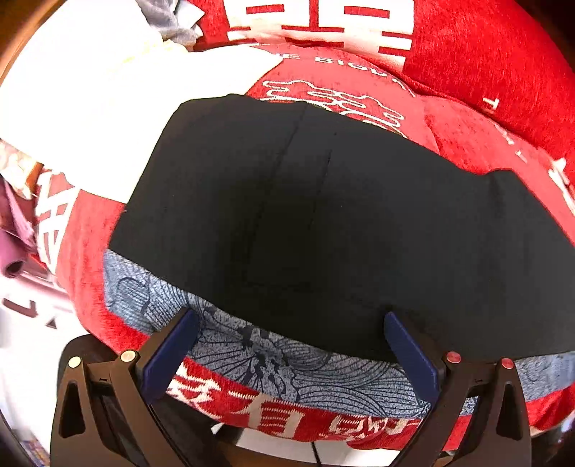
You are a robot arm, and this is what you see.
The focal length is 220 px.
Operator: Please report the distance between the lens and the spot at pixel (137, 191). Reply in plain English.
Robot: The camera is 12.0 centimetres from the spot at pixel (137, 191).
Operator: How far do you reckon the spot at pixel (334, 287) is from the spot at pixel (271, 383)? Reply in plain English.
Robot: roughly 6.1 centimetres
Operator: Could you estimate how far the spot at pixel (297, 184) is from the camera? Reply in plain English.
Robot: 11.5 centimetres or so.
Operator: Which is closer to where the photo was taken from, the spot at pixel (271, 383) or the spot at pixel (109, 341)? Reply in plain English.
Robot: The spot at pixel (271, 383) is in front.
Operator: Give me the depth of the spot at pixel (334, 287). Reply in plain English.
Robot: Approximately 10.5 centimetres.
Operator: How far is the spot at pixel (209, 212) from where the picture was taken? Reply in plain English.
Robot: Its depth is about 11.2 centimetres.
